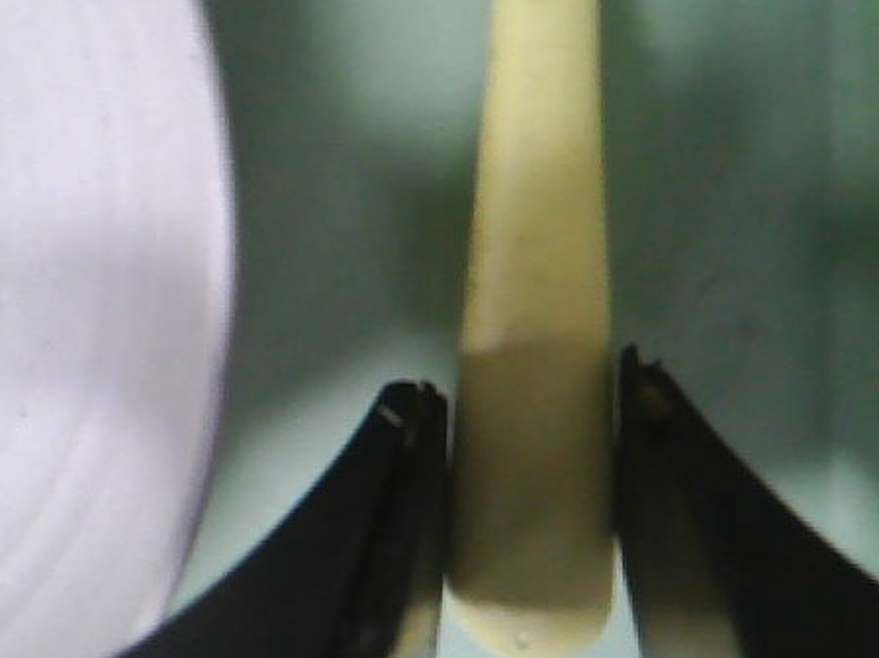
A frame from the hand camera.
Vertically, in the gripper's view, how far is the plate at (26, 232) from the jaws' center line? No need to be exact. Offset is 0.02 meters up.
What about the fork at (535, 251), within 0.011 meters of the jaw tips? No
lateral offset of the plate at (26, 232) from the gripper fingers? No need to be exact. 0.07 meters left, approximately.
